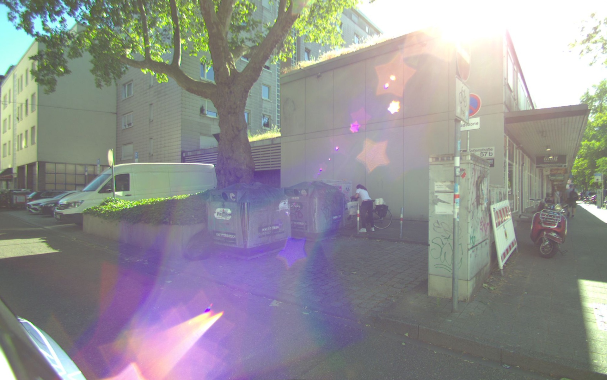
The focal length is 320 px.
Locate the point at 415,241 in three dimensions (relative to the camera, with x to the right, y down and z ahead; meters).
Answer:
(3.05, 1.32, 8.27)

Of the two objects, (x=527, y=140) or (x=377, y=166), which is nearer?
(x=377, y=166)

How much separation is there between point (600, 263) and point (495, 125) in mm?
5854

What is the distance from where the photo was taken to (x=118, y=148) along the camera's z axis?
30.3m

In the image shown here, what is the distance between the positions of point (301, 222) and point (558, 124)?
9387 mm

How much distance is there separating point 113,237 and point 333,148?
9.28 meters

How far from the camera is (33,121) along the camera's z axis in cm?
2703

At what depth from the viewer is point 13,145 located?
33327 mm

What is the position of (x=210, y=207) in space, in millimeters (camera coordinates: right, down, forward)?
(-2045, 421, 7334)

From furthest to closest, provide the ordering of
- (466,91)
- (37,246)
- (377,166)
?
(377,166), (37,246), (466,91)

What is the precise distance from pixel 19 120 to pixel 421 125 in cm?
3759

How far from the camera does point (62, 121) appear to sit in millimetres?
27466

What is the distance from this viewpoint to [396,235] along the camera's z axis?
30.1 ft

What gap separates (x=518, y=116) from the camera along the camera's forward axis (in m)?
10.1

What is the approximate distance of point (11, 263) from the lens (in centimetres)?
665

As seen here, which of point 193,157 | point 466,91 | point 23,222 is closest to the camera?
point 466,91

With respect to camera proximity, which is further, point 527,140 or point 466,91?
point 527,140

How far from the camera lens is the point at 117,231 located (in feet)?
30.9

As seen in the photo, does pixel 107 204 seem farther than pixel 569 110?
Yes

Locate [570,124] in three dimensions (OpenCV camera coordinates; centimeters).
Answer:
(919, -211, 1069)

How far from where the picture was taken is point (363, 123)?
13475 mm

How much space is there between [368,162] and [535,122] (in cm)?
577

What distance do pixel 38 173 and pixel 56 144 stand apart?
108 inches
